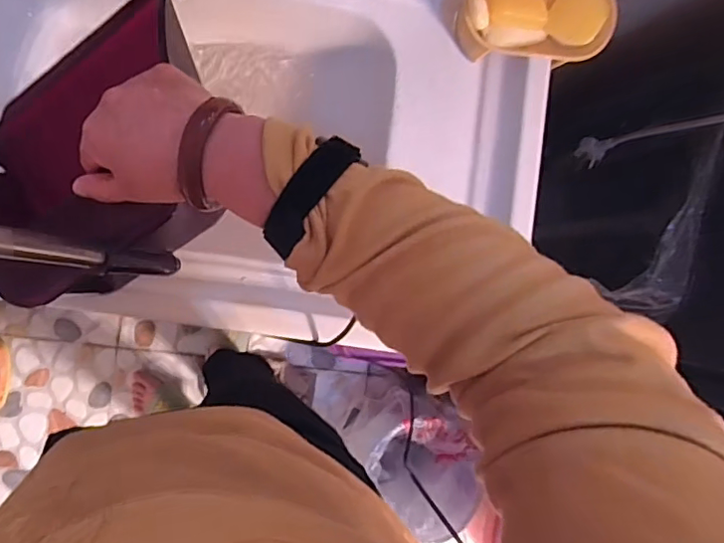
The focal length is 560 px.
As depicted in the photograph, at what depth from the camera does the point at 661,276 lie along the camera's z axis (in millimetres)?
650

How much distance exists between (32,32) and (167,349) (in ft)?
2.692

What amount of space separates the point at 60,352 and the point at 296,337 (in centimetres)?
90.2

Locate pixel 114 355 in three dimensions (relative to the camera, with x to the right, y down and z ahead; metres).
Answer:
(-0.576, 0.194, 1.220)

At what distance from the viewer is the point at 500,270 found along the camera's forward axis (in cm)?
28.0

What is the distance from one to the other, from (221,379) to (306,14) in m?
0.792

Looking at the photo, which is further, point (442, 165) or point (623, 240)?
point (623, 240)

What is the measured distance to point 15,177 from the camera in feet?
1.619

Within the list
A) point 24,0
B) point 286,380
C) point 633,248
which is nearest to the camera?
point 24,0

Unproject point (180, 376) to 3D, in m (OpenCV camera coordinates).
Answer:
(-0.431, 0.246, 1.261)

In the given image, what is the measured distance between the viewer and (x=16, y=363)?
1.157m

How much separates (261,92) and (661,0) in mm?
505

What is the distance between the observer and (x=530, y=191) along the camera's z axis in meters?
0.595

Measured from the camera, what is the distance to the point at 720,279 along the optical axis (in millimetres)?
619

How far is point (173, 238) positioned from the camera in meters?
0.443

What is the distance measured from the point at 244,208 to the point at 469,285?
0.434 ft

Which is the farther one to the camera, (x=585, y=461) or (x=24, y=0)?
(x=24, y=0)

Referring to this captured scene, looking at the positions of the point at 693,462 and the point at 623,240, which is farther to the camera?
the point at 623,240

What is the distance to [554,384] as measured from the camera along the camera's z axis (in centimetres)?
24.3

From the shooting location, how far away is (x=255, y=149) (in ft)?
1.003

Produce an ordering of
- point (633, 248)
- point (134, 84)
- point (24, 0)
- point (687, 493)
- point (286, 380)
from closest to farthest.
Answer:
point (687, 493) < point (134, 84) < point (24, 0) < point (633, 248) < point (286, 380)

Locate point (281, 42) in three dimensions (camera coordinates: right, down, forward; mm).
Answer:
(-95, -263, 622)

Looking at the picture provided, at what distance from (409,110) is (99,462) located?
1.467 feet
